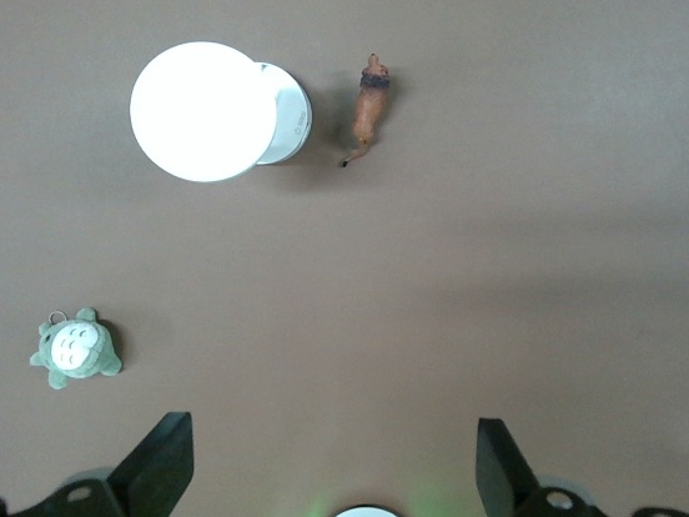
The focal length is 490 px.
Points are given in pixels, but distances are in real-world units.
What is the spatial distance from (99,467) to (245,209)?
0.453 metres

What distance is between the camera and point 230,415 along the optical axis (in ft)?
2.281

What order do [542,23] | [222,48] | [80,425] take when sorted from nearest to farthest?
[222,48] < [542,23] < [80,425]

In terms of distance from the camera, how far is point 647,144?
582 mm

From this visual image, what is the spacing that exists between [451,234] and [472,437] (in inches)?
11.64

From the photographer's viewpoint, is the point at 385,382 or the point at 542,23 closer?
the point at 542,23

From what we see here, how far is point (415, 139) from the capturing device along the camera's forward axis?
60.1 centimetres

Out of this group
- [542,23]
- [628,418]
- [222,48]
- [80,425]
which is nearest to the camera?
[222,48]

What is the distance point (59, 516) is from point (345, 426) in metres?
0.619

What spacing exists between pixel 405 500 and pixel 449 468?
0.084 metres

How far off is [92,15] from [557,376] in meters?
0.754

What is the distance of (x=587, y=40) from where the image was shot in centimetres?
56.4

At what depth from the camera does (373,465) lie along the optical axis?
2.285ft

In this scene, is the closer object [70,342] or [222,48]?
[222,48]

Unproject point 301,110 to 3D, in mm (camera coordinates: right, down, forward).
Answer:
(-50, -172, 567)

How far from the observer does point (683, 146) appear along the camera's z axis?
58.0cm

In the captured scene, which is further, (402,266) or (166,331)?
(166,331)

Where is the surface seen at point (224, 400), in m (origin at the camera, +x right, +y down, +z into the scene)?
(-0.170, 0.201, 0.691)

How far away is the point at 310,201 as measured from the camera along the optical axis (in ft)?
2.054

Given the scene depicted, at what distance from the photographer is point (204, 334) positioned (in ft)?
2.206

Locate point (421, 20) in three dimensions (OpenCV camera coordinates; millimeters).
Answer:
(92, -284, 573)

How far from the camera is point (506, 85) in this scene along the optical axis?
58.1 centimetres

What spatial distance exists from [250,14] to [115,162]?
25.3cm
